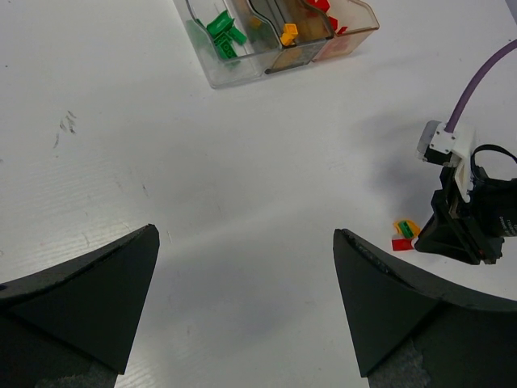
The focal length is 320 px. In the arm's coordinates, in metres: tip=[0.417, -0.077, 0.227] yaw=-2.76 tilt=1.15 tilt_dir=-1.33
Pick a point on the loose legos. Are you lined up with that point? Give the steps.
Loose legos: at (403, 235)
Where the gripper would land if it went straight down: (192, 257)
Offset right in the image ≈ 0.293 m
Offset up in the image ≈ 0.038 m
Image right, in the arm's axes = (cos(yaw), sin(yaw)) = (cos(-2.76), sin(-2.76)) = (-0.928, -0.372)
Image up, in the arm's axes = (-sin(yaw), cos(yaw)) = (0.372, -0.928)
Move = offset right * image right + offset up * image up = 0.293 * (-0.928, -0.372) + 0.038 * (0.372, -0.928) = (-0.258, -0.144) m
Target = tip + move = (0.417, -0.077) + (-0.258, -0.144) = (0.159, -0.221) m
Distance to move = sqrt((-0.258)^2 + (-0.144)^2) = 0.295 m
Lined up (within 0.02 m)? 0.295 >= 0.02, so no
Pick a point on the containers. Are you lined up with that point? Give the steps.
Containers: at (279, 40)
Where the gripper would land if it went straight down: (192, 257)
Offset right in the image ≈ 0.075 m
Offset up in the image ≈ 0.244 m
Image right, in the arm's axes = (cos(yaw), sin(yaw)) = (cos(-2.76), sin(-2.76)) = (-0.928, -0.372)
Image up, in the arm's axes = (-sin(yaw), cos(yaw)) = (0.372, -0.928)
Move = offset right * image right + offset up * image up = 0.075 * (-0.928, -0.372) + 0.244 * (0.372, -0.928) = (0.021, -0.254) m
Target = tip + move = (0.417, -0.077) + (0.021, -0.254) = (0.438, -0.331) m
Distance to move = sqrt(0.021^2 + (-0.254)^2) = 0.255 m
Lined up (within 0.02 m)? 0.255 >= 0.02, so no
